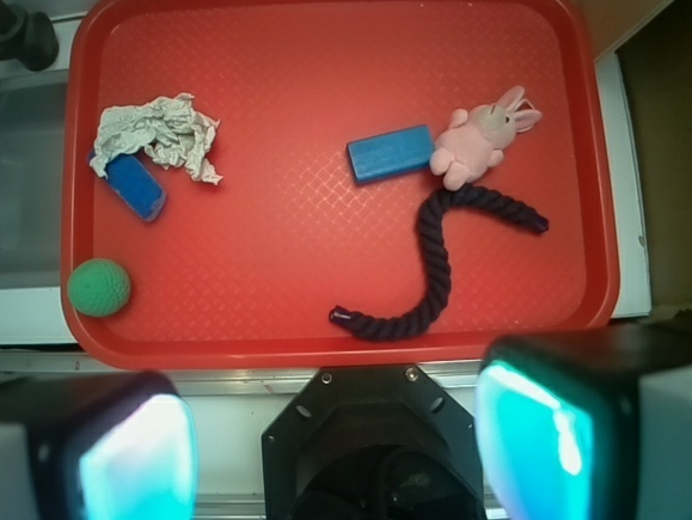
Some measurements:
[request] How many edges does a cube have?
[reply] Twelve edges
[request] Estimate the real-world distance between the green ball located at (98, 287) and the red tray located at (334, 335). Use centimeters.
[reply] about 18.3 cm
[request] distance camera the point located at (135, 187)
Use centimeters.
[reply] about 30.5 cm
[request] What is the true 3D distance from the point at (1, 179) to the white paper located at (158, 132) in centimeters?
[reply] about 16.0 cm
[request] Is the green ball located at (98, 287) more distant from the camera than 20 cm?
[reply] yes
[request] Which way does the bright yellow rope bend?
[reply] The rope is dark, not bright yellow, and it curves in an S shape.
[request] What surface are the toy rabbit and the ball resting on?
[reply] They are resting on a red tray with a raised rim and a textured base.
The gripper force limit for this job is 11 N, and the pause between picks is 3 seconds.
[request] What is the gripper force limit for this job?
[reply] 11 N
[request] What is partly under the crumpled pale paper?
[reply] A blue block is partly under the crumpled paper.
